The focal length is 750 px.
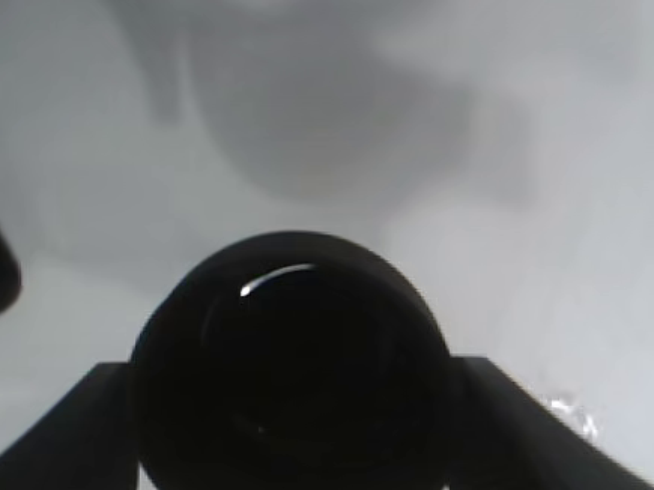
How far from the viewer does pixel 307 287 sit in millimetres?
146

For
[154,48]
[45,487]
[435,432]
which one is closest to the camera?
[45,487]

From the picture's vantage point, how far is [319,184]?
7.32 inches

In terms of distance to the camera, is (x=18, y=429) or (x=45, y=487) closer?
(x=45, y=487)

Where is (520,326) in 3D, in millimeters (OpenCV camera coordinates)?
(48, 20, 192)

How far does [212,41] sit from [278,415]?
89 mm

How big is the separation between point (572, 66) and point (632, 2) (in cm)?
1.9

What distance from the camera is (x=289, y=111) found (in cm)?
18.2

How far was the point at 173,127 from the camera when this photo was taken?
182mm

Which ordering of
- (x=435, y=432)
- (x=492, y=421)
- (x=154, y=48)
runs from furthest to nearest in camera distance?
1. (x=154, y=48)
2. (x=435, y=432)
3. (x=492, y=421)

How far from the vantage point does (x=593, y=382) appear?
0.20 m

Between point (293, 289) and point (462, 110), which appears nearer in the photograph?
point (293, 289)

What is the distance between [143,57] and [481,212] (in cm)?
9.0

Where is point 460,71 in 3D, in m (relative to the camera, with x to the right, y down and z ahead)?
(0.031, -0.041, 0.178)

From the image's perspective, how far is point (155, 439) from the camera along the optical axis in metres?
0.13

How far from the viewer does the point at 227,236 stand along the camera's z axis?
0.617 feet

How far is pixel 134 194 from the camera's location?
18.4 cm

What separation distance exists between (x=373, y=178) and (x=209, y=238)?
0.143ft

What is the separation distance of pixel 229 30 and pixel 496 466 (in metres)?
0.12

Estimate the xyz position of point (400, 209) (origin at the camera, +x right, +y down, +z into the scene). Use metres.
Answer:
(0.018, -0.009, 0.187)

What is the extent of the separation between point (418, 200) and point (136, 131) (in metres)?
0.07

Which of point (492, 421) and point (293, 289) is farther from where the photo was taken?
point (293, 289)

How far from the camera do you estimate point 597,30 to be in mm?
178
